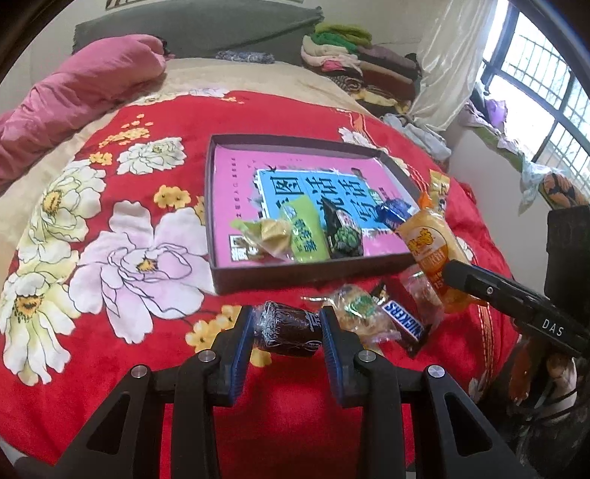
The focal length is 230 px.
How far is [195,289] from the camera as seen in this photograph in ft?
0.538

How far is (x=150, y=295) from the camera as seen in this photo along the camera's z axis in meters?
0.147

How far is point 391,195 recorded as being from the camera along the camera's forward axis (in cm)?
34.0

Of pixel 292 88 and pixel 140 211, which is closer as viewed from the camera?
pixel 140 211

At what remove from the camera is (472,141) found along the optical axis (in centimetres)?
124.5

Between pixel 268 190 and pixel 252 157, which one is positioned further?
pixel 252 157

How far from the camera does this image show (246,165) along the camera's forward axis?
300mm

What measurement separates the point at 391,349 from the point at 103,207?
333 mm

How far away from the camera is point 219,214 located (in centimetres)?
23.2

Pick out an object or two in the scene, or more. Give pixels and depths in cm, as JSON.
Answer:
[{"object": "dark wrapped cake", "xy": [289, 330], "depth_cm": 10.3}, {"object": "red blanket", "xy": [107, 315], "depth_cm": 13.2}]

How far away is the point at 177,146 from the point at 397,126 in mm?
1531

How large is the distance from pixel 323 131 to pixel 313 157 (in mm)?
149

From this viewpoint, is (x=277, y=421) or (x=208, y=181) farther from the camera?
(x=208, y=181)

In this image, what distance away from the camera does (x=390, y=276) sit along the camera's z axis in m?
0.231

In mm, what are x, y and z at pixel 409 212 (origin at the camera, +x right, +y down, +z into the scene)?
(151, -37, 279)

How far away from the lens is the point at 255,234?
193 mm

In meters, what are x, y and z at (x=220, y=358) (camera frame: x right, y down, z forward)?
(-0.027, 0.044, 0.074)
